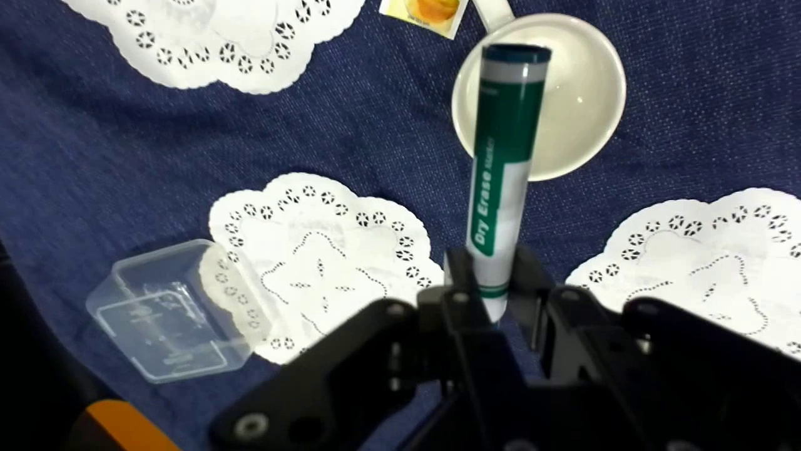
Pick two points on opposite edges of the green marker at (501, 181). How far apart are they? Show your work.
Real span: about 1.7 cm
Edge pixels: (472, 176), (527, 186)
Apparent span = sqrt((527 - 472)^2 + (186 - 176)^2) = 56 px
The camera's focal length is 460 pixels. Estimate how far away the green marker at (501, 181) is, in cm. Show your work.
Depth = focal length * real span / apparent span = 460 * 1.7 / 56 = 14.0 cm
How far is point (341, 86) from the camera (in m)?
0.361
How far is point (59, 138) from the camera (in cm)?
40.9
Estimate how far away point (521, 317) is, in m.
0.153
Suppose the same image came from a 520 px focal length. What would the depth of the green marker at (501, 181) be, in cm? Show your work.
Depth = focal length * real span / apparent span = 520 * 1.7 / 56 = 15.8 cm
